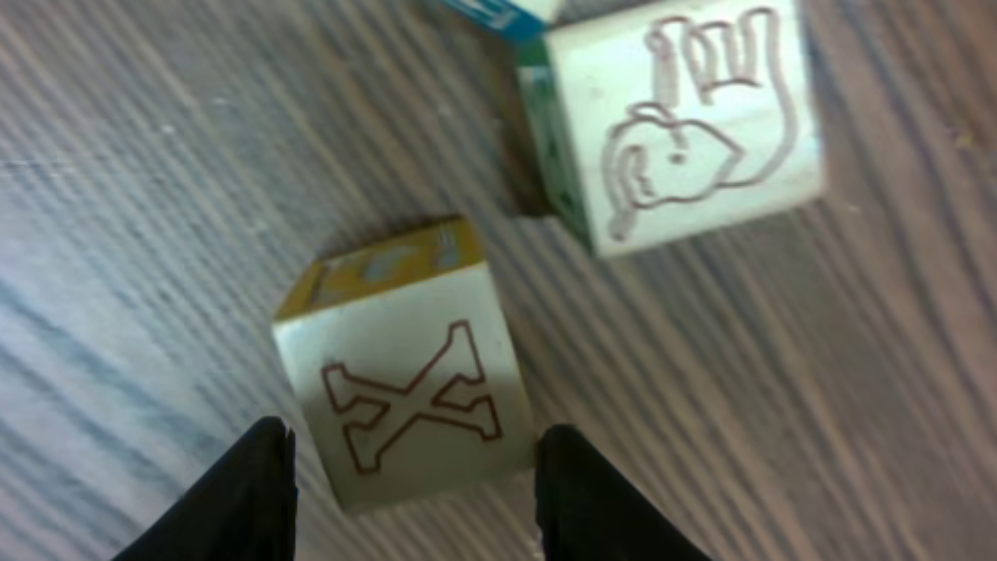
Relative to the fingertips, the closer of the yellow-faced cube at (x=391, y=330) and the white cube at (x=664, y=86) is the yellow-faced cube.
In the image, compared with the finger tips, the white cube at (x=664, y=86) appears higher.
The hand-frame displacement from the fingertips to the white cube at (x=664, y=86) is 2.8 cm right, 5.3 cm up and 0.6 cm forward.
